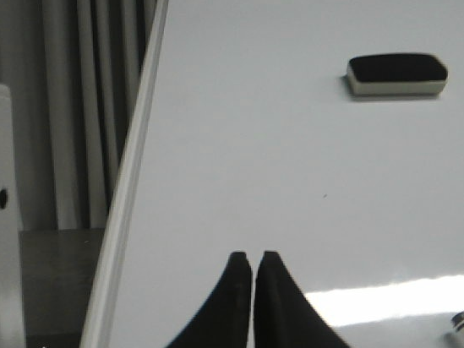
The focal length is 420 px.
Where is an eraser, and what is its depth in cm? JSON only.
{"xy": [396, 75], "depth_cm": 49.7}
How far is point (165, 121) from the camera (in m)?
0.457
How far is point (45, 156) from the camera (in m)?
0.893
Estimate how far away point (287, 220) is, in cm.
36.8
